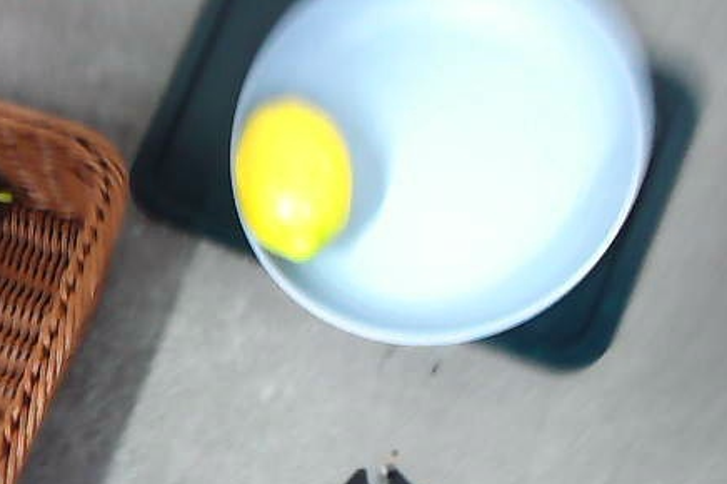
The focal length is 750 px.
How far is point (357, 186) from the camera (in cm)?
38.5
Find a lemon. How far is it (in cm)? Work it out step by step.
Position in the image: (290, 161)
Opposite edges: (292, 97), (292, 259)
Size in the image = 259 - 97 = 162 px
Actual size ≈ 7.4 cm
Depth = focal length × actual size / size in the image = 750 × 7.4 / 162 = 34.3 cm
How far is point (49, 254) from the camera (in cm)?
40.1
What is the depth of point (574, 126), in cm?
37.0
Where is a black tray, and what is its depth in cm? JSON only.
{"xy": [180, 177], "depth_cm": 40.4}
